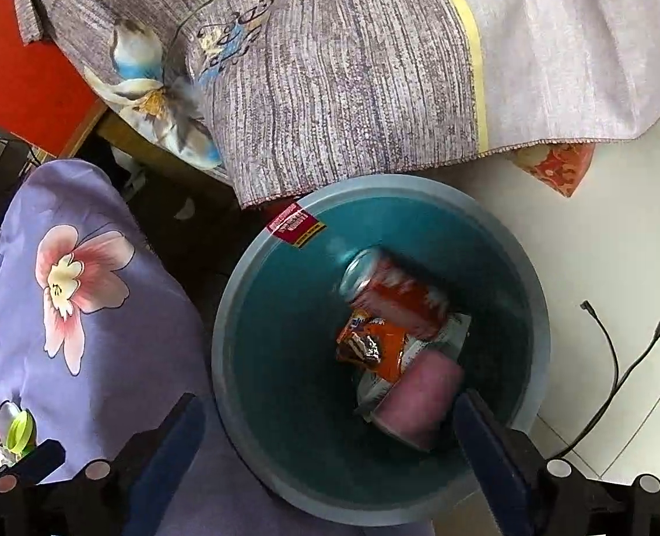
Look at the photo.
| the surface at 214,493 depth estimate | 16.8 cm |
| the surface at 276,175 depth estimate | 28.0 cm |
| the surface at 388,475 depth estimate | 24.6 cm |
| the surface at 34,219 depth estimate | 34.3 cm |
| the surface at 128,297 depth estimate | 26.6 cm |
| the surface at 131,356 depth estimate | 22.0 cm |
